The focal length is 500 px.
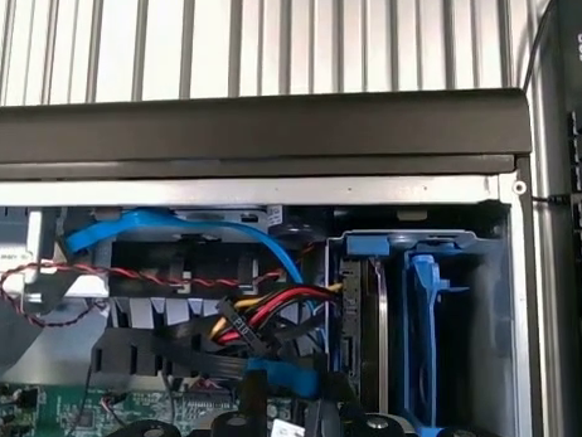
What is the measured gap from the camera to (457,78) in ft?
1.29

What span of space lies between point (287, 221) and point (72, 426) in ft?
0.75

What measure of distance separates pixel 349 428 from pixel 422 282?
123 millimetres

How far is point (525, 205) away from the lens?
7.40 inches

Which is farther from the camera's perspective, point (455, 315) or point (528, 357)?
point (455, 315)

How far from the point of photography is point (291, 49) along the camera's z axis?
0.41 metres

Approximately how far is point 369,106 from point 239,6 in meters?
0.27

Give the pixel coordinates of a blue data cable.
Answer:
[140, 218]

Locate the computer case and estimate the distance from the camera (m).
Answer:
[195, 134], 0.202 m

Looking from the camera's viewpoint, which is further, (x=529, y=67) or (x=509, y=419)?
(x=529, y=67)

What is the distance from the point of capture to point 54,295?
0.721 feet

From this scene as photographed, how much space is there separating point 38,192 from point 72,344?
0.19 m

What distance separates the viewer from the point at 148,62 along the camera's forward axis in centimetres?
41.2

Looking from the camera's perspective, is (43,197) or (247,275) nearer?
(43,197)

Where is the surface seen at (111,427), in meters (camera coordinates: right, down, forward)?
(-0.125, 0.146, 0.328)

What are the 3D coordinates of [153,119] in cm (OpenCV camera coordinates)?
(-5.7, -4.1, 20.4)

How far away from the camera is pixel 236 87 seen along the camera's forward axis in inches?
15.88

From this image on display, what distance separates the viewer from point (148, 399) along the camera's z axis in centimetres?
33.1

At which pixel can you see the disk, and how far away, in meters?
(374, 324), 0.201 meters

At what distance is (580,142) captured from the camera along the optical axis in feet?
1.11
